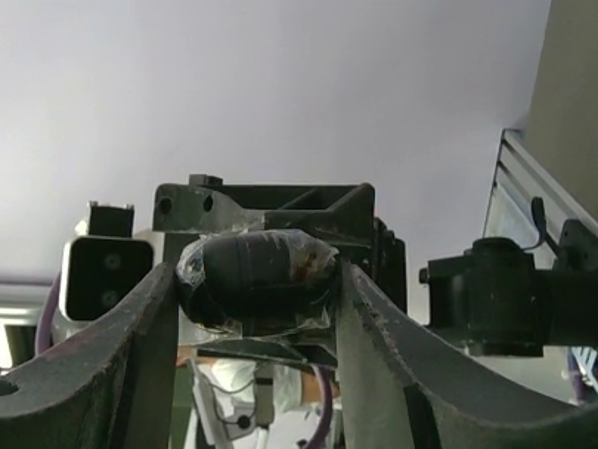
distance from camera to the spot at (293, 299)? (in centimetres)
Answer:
13.4cm
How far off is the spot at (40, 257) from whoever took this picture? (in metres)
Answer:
0.813m
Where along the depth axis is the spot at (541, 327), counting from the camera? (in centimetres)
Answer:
44.5cm
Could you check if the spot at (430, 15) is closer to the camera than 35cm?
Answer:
Nope
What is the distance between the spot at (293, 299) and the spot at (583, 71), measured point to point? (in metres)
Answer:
0.508m
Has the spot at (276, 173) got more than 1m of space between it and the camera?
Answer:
Nope
